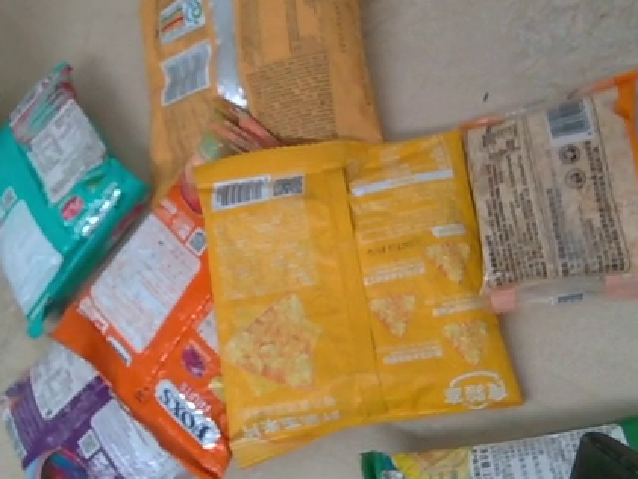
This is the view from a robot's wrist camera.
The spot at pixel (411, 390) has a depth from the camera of 26.0 centimeters.
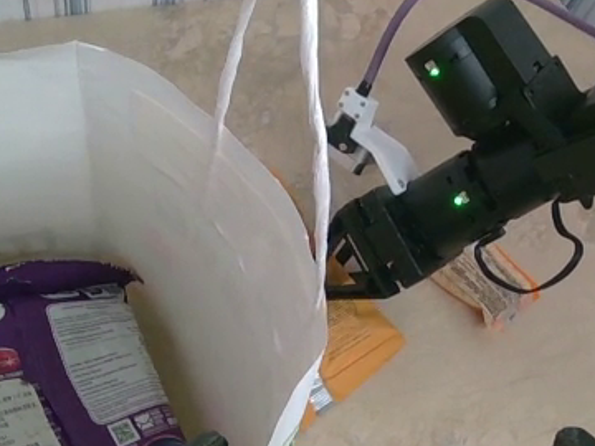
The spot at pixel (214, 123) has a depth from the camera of 22.8 centimeters.
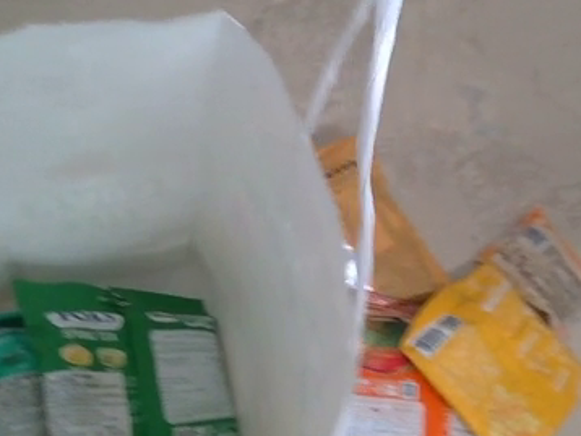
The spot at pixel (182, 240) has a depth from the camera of 42.3 centimeters.
